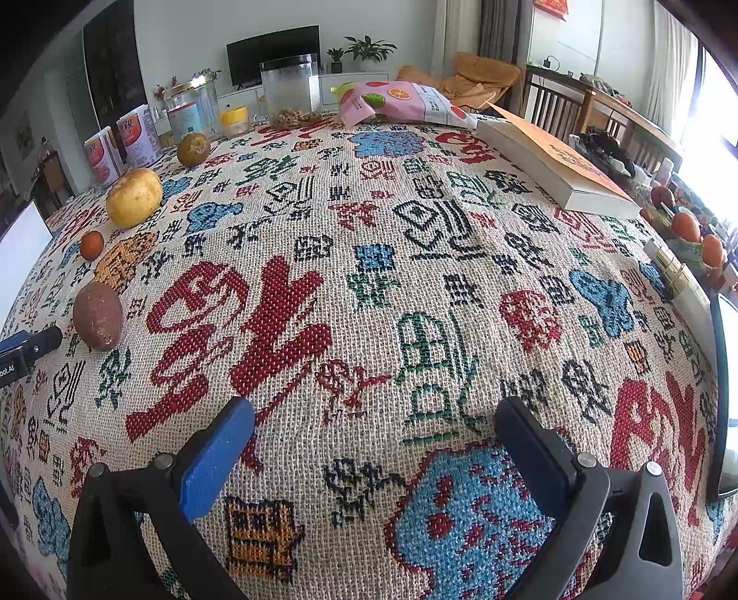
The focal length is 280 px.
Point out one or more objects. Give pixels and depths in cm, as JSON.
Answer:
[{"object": "snack bag", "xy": [406, 104], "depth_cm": 30.2}, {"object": "book", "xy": [558, 166], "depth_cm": 20.9}]

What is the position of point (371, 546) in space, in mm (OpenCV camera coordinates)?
(-1, 82, 78)

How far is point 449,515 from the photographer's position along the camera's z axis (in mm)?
84

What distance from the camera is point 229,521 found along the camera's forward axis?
81 millimetres

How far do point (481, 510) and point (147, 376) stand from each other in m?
0.172

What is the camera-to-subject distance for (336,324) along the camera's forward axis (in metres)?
0.137

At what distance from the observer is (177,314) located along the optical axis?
0.464 feet

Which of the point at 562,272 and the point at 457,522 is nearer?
the point at 457,522

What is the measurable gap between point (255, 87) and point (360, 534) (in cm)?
302.3

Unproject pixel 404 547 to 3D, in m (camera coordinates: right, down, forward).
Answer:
(0.011, 0.083, 0.077)

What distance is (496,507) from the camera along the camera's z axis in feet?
0.276

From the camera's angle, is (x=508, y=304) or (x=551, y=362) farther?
(x=508, y=304)

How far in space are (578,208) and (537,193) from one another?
4.5 centimetres

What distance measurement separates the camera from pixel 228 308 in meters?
0.143

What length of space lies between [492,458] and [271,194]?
0.241 metres

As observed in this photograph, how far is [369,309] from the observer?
14.1cm

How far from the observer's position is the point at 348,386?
0.118 metres

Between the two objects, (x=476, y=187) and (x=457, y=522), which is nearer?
(x=457, y=522)
